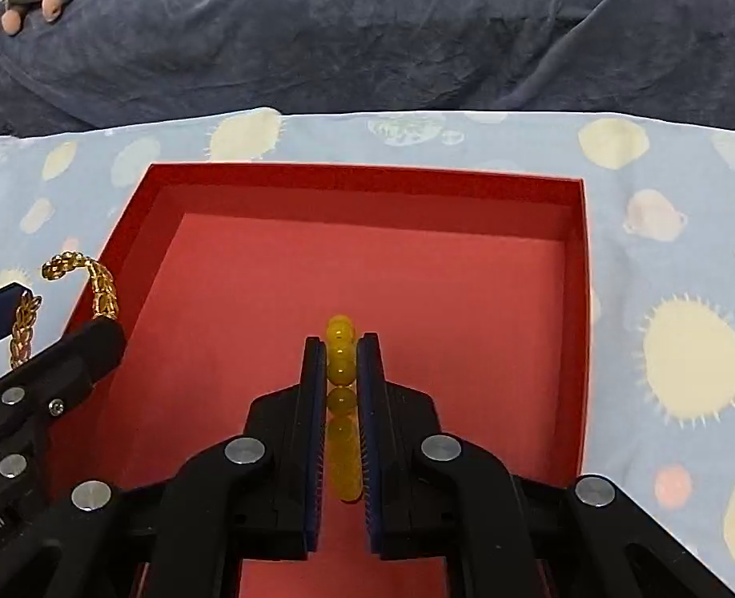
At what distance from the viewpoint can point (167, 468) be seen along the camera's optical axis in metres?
0.226

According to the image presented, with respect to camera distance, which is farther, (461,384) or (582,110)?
(582,110)

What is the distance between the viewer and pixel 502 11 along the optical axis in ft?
1.853

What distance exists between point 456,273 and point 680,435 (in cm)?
13.8

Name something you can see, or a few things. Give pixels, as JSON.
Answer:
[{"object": "gold chain bangle", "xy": [104, 290]}, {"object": "open red box", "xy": [576, 334]}, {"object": "yellow bead bracelet", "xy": [342, 358]}]

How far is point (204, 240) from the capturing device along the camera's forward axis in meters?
0.289

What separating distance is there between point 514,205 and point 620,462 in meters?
0.131

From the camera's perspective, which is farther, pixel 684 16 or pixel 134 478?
pixel 684 16

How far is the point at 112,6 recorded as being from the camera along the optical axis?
66.7cm

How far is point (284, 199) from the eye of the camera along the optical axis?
0.268 m

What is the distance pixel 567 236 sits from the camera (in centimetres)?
23.5

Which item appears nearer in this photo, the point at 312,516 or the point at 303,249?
the point at 312,516

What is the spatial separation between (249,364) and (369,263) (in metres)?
0.081

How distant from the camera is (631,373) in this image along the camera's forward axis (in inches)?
8.16

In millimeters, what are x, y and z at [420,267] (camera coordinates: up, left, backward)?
(16, -27, -254)

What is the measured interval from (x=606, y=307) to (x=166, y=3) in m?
0.771

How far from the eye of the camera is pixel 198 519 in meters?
0.065

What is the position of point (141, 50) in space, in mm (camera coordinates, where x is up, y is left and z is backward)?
(408, 382, -697)
